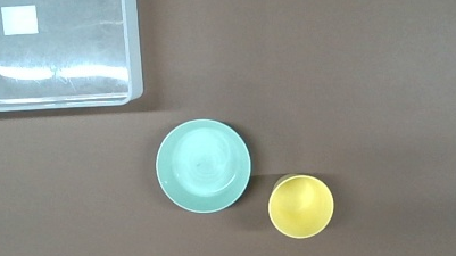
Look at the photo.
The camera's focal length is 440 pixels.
> What's the cup near x=301, y=200's width?
About 8.3cm.
> How wide should I open the fingers to get around the small white label near x=18, y=18?
I'd estimate 4.6cm.
> Looking at the mint-green bowl near x=202, y=158, how wide is it?
I'd put it at 12.1cm.
> Please estimate how far the mint-green bowl near x=202, y=158 lies from the small white label near x=18, y=18.
I get 30.1cm.
